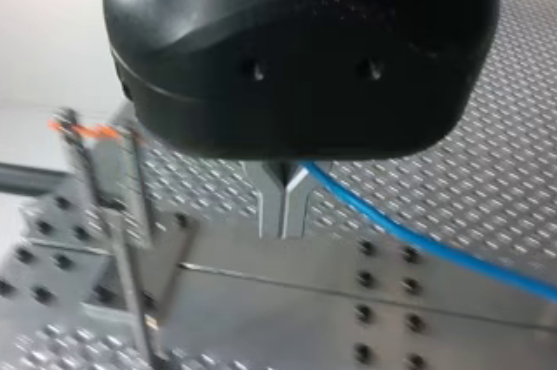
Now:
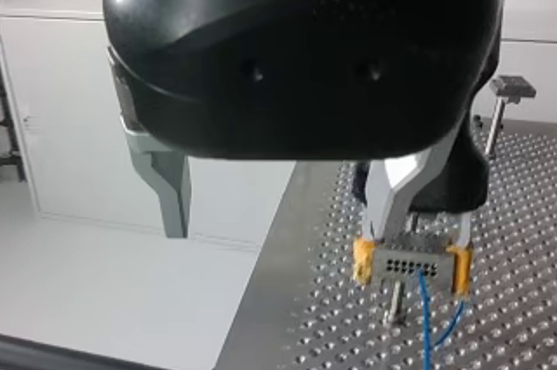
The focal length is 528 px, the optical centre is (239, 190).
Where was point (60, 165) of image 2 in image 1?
[6, 50]
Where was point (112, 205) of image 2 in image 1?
[63, 90]
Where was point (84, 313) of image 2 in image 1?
hidden
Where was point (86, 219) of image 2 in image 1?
[39, 106]
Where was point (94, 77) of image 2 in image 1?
out of view
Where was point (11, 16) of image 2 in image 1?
out of view
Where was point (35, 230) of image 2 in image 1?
out of view
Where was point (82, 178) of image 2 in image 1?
[30, 62]
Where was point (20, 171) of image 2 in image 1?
out of view
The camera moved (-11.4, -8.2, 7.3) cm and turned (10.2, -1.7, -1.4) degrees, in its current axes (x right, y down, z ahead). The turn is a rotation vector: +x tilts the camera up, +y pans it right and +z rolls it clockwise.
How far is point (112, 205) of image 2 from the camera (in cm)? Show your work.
Match in image 1: (63, 90)
Lens distortion: small
With the camera's turn undone = (63, 90) rotated by (-10.2, 1.7, 1.4) degrees = (85, 182)
Parallax in x = 85 - 112 = -27 px
Pixels from centre = 85 - 239 = -154 px
Depth = (focal length * move right - pixels from centre * move ahead) / parallax = (528 * (-11.4) - (-154) * 7.3) / (-27) = (-6019.2 - (-1124.2)) / (-27) = -4895 / (-27) = 181.3 cm
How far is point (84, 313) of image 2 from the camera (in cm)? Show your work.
Match in image 1: hidden, so can't triangulate
Depth ~ 148.8 cm
